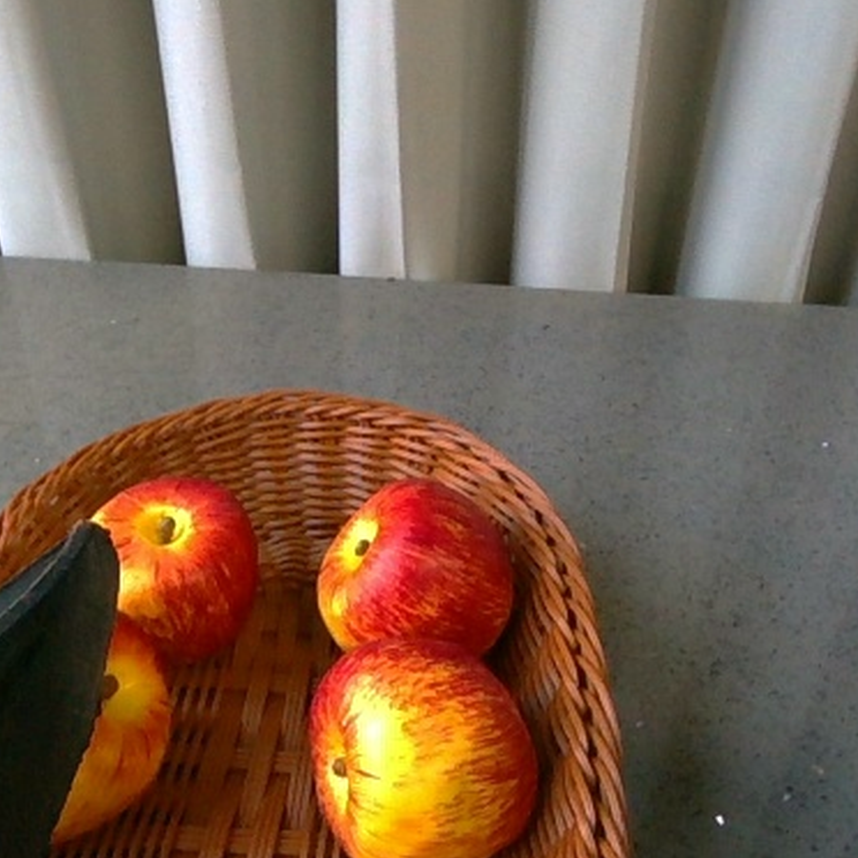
What is the separation between the fingertips and the wicker basket seen at (227, 829) in inches?
10.2 inches
gap between jaw tips and the apple seen at (416, 568) in inches?
9.0 inches
